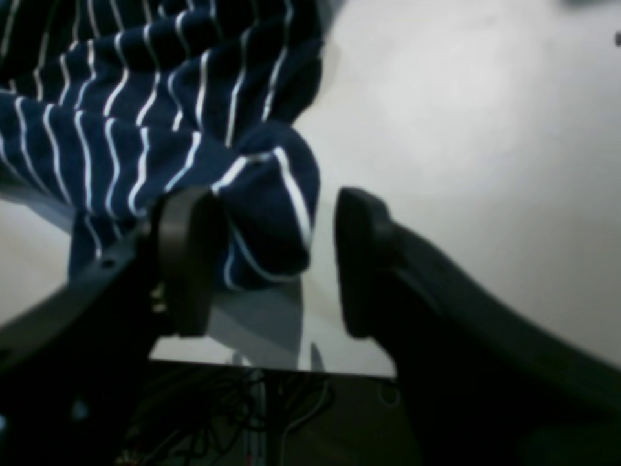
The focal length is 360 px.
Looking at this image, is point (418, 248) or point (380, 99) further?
point (380, 99)

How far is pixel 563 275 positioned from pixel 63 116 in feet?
1.00

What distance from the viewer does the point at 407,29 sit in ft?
0.74

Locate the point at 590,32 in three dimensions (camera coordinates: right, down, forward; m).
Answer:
(0.151, -0.109, 0.209)

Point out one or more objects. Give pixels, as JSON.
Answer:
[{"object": "t-shirt", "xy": [115, 130]}]

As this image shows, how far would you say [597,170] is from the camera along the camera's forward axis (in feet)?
0.67

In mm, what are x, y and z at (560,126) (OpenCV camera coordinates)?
(134, -58, 207)

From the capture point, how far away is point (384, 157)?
222mm

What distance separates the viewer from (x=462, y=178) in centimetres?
21.3

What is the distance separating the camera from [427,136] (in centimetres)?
21.9

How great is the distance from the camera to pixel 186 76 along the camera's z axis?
0.24m

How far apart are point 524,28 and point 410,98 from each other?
0.07 metres

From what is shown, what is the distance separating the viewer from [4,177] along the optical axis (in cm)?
28.1

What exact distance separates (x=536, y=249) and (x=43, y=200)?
1.155 ft

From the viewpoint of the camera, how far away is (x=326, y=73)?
0.764 feet

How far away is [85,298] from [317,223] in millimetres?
168
